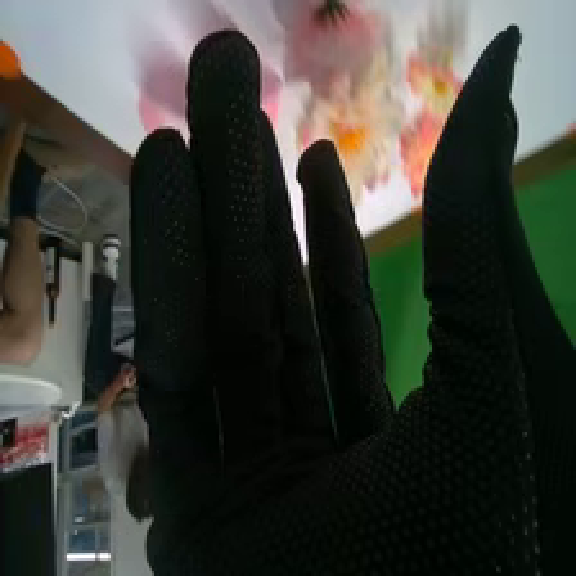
does the spot at pixel (402, 196) sit closer to the lens than the spot at pixel (435, 29) does
A: No B: Yes
-> A: No
does the spot at pixel (420, 111) sit closer to the lens than the spot at pixel (111, 27) does
A: Yes B: No
-> B: No
does the spot at pixel (122, 119) sit closer to the lens than the spot at pixel (55, 81) does
A: No B: Yes
-> A: No
What depth does the camera see the spot at pixel (394, 42) at?
A: 328 mm B: 168 mm
-> B: 168 mm
